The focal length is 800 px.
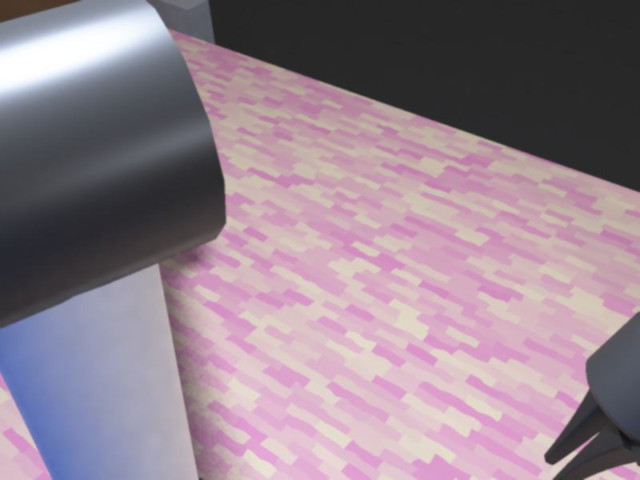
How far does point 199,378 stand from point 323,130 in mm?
438

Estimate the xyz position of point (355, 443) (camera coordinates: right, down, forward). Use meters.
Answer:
(0.030, 0.174, 0.685)

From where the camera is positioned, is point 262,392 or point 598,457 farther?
point 262,392

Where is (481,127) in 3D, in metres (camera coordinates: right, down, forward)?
(0.465, -0.324, 2.310)

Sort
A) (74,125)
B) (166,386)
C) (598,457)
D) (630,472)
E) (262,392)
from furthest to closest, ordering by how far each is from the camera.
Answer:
1. (262,392)
2. (630,472)
3. (598,457)
4. (166,386)
5. (74,125)

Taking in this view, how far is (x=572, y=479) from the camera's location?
48.7 cm

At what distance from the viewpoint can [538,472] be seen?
65.3 centimetres

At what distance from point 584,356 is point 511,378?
75 mm

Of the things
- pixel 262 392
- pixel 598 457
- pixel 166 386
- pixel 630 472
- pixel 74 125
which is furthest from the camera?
pixel 262 392

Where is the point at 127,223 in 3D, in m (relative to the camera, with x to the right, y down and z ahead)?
(-0.052, -0.004, 0.216)

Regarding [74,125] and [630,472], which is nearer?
[74,125]

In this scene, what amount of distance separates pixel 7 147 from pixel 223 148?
2.826 feet

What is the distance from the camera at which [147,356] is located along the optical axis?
28.3cm

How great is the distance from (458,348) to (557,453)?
25.5 centimetres

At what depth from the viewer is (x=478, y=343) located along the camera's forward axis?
0.764 meters

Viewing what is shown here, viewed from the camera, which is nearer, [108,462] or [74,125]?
[74,125]

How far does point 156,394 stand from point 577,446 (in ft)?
1.016

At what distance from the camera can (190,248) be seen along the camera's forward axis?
25.0 centimetres

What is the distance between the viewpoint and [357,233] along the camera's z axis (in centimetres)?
90.1

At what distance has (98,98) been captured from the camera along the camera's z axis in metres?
0.206

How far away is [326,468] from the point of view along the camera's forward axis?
0.667 metres

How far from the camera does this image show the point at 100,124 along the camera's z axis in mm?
206
